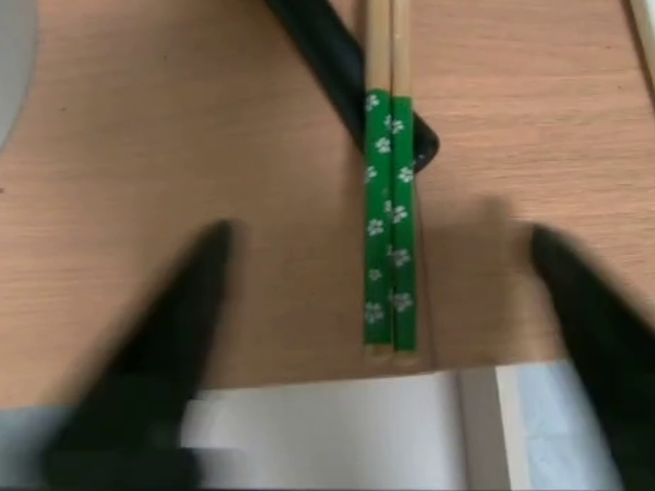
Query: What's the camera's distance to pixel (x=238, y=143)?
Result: The image puts pixel (x=238, y=143) at a depth of 16.5 centimeters.
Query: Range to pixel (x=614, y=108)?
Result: From where the picture was taken, pixel (x=614, y=108) is about 16.3 centimeters away.
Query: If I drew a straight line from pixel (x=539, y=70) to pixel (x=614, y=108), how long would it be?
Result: Measured in 3D, the distance from pixel (x=539, y=70) to pixel (x=614, y=108) is 3.0 centimeters.
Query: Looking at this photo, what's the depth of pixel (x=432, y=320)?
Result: The distance between the lens and pixel (x=432, y=320) is 15.2 centimeters.
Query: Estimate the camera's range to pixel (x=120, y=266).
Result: The z-distance from the camera to pixel (x=120, y=266) is 15.7 centimeters.
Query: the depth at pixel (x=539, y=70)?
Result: In this image, the depth of pixel (x=539, y=70) is roughly 17.0 centimeters.
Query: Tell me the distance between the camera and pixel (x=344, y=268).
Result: The image puts pixel (x=344, y=268) at a depth of 15.6 centimeters.
